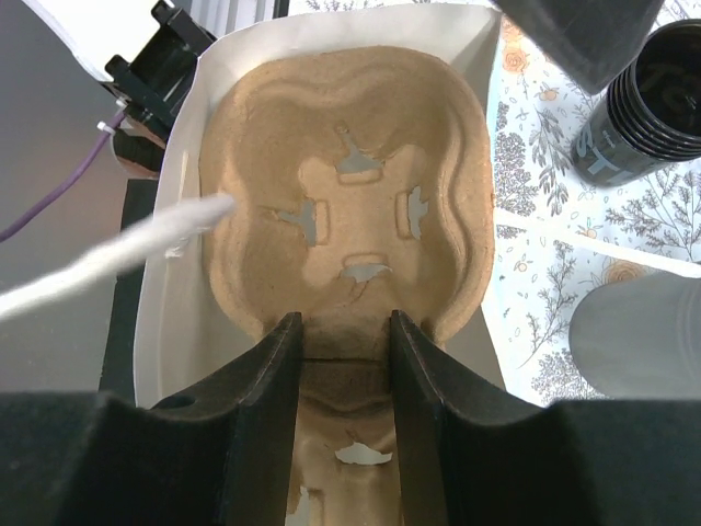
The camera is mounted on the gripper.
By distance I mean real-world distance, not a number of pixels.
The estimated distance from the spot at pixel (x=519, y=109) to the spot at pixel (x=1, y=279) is 52.8 cm.
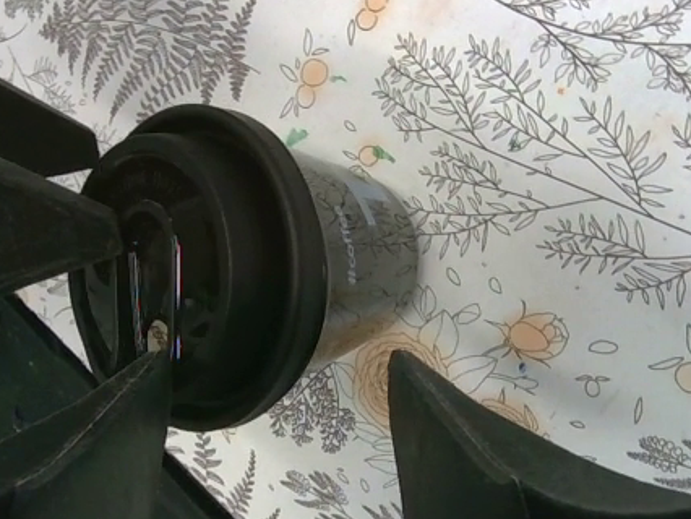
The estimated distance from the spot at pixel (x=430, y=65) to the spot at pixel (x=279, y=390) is 14.0 cm.
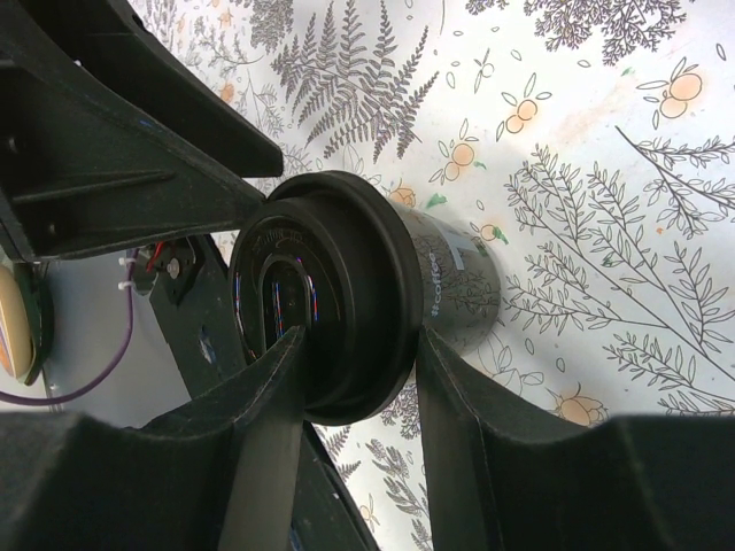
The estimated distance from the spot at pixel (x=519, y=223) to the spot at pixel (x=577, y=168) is 3.4 cm.
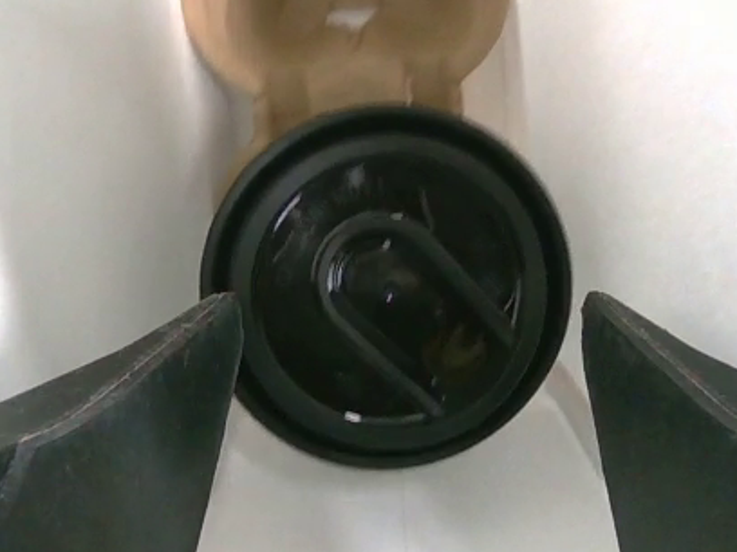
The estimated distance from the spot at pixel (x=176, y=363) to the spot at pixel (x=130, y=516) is 2.4 cm.
